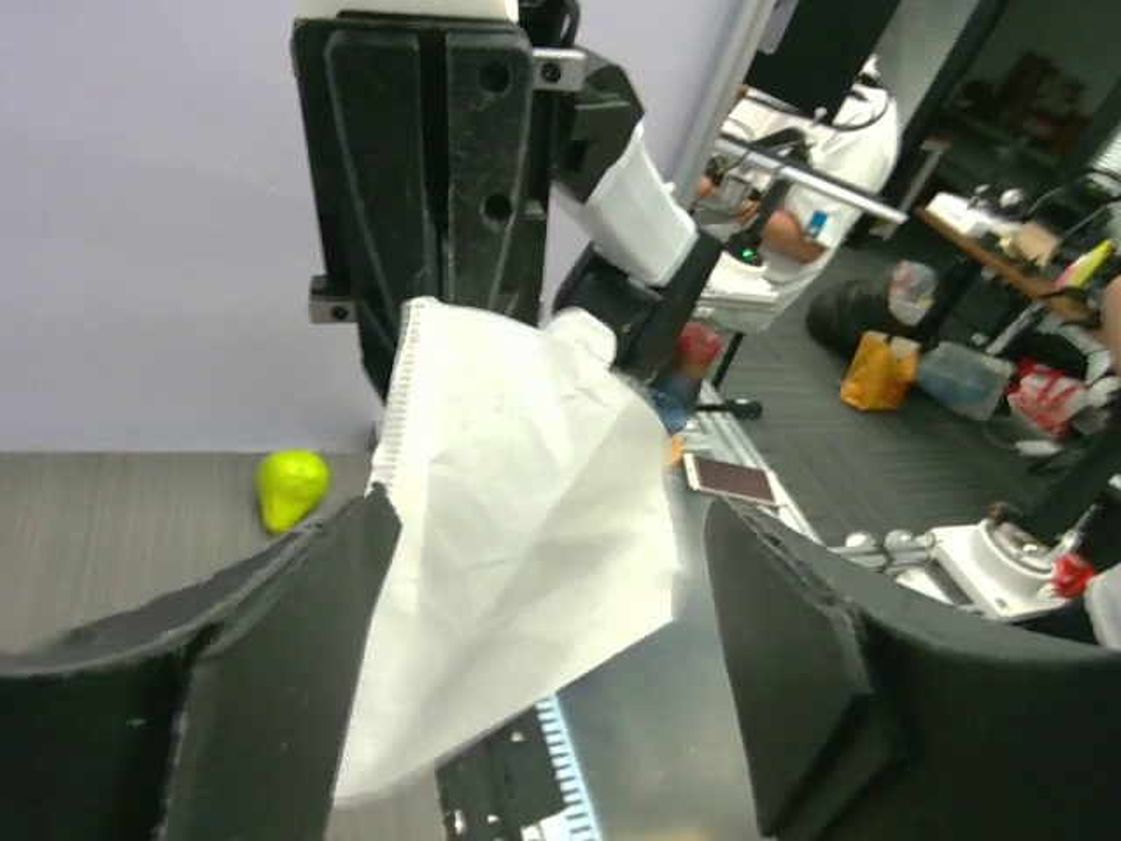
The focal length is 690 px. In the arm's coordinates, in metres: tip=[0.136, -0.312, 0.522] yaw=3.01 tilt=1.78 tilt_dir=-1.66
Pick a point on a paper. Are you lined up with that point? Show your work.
Paper: pixel (519, 456)
Going straight down, the gripper lands: below the image
Error right in the image ≈ -0.005 m
Error up in the image ≈ 0.027 m
Image right, in the arm's axes = (cos(yaw), sin(yaw)) = (cos(3.01), sin(3.01)) = (-0.991, 0.131)
Image up, in the arm's axes = (-sin(yaw), cos(yaw)) = (-0.131, -0.991)
Move = error right · image right + error up · image up = -0.005 · (-0.991, 0.131) + 0.027 · (-0.131, -0.991) = (0.001, -0.027) m
Target = tip + move = (0.136, -0.312) + (0.001, -0.027) = (0.137, -0.339) m
Length of the move = √(0.001² + (-0.027)²) = 0.027 m
Lined up (within 0.02 m)? 0.027 ≥ 0.02, so no
